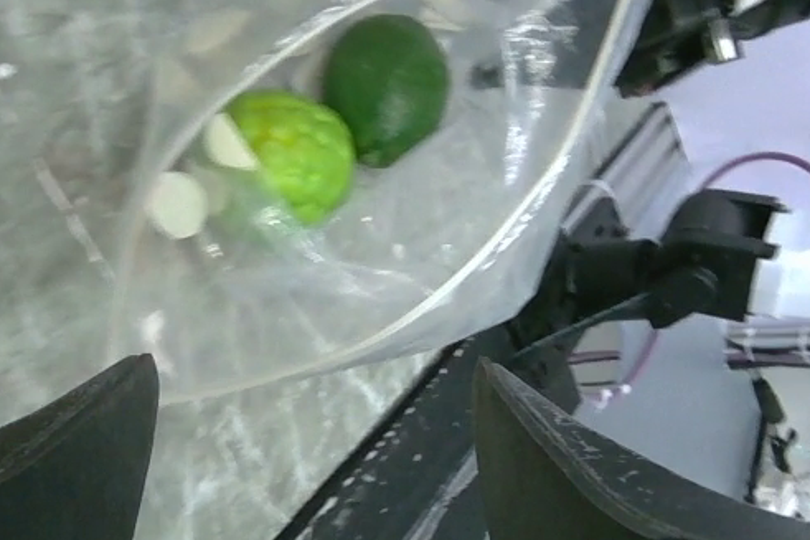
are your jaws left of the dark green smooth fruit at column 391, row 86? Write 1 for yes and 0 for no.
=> 1
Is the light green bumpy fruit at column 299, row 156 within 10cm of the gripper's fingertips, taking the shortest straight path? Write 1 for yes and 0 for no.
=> 0
